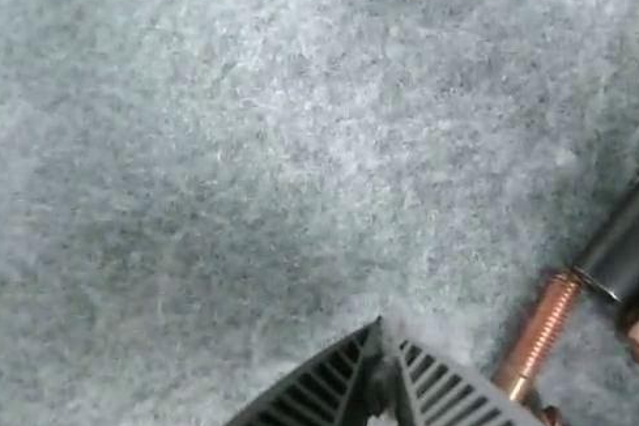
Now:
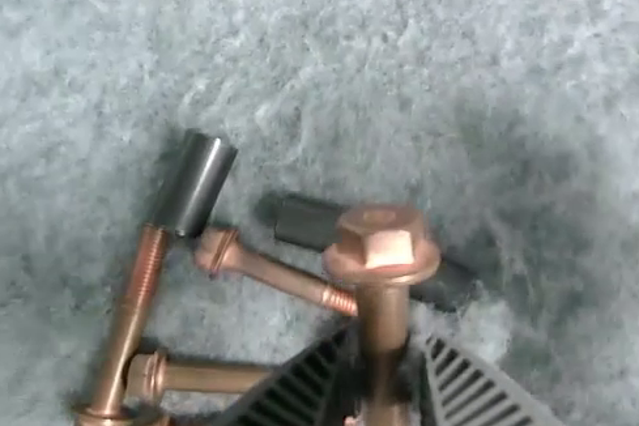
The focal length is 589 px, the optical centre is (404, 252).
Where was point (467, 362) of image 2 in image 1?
on the gripper
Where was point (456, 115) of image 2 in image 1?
out of view
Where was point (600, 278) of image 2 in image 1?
out of view
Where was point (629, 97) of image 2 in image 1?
out of view
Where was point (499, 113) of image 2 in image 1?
out of view
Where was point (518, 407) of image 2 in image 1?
on the gripper
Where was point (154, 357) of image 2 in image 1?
out of view
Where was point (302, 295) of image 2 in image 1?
out of view
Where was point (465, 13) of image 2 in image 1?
out of view
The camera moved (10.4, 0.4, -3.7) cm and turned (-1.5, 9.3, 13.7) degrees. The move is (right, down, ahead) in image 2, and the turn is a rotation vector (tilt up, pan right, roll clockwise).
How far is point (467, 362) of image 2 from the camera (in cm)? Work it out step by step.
Match in image 1: it moves with the camera, so can't triangulate
Depth ~ 11.4 cm
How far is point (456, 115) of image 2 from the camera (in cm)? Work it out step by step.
Match in image 1: out of view, so can't triangulate
Depth ~ 21.1 cm
